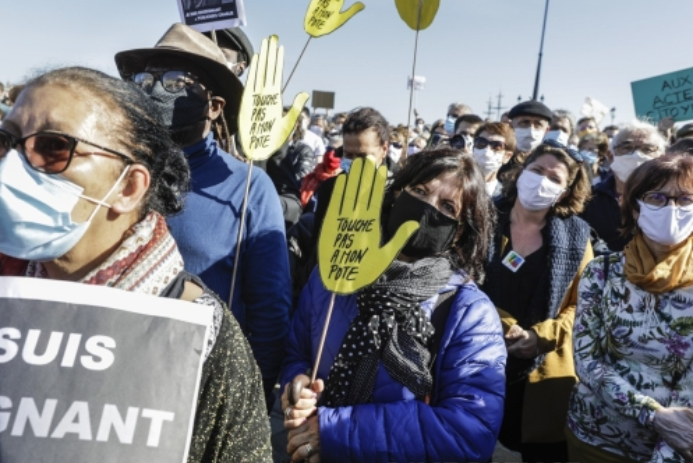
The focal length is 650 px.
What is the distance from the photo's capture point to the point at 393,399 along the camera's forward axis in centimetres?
202

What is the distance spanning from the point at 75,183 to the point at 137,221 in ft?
0.55

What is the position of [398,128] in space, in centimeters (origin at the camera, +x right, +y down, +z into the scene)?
(82, -163, 1029)

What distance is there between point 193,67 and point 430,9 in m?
1.57

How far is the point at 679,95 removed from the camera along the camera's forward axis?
7380 millimetres

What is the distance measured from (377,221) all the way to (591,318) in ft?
4.44

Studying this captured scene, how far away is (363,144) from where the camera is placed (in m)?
4.82

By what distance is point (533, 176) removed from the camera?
11.5 feet

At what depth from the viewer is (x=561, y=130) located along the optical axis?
6.43 metres

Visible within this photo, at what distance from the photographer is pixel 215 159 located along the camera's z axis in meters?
2.45

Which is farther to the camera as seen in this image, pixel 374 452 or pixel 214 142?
pixel 214 142

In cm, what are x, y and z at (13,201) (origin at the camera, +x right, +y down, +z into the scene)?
(-67, -6, 127)

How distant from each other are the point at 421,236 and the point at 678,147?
331 cm

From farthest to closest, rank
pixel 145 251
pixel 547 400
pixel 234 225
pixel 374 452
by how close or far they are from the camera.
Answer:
pixel 547 400 > pixel 234 225 > pixel 374 452 > pixel 145 251

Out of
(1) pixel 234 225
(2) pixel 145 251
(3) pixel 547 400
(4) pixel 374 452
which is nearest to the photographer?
(2) pixel 145 251

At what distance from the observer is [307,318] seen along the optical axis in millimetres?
2310

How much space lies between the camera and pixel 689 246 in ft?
8.88

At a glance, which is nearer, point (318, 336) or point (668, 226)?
point (318, 336)

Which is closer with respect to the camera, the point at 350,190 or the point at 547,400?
the point at 350,190

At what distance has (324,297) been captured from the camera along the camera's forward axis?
2250 millimetres

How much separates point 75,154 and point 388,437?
121 centimetres

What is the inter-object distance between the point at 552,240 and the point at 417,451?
1.71m

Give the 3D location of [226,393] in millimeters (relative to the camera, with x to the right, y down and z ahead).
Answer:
(-232, 313, 1243)
